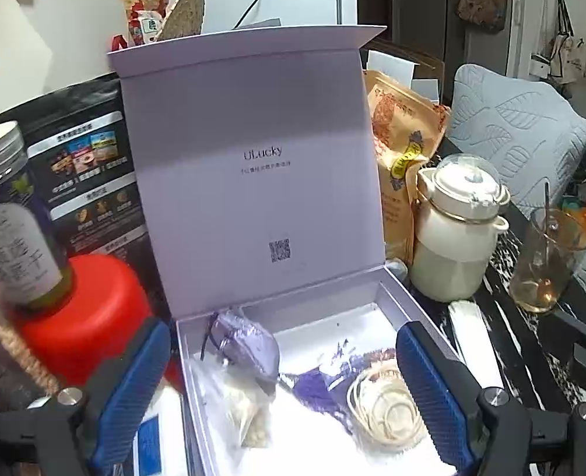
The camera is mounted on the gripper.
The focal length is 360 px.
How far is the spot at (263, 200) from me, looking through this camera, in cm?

Around 31.2 centimeters

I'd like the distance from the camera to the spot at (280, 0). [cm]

Around 76.6 centimeters

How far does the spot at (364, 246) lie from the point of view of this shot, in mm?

Around 356 millimeters

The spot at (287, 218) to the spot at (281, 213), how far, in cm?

Around 0.8 centimeters

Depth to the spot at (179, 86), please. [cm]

Around 26.9 centimeters

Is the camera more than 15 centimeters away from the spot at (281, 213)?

Yes

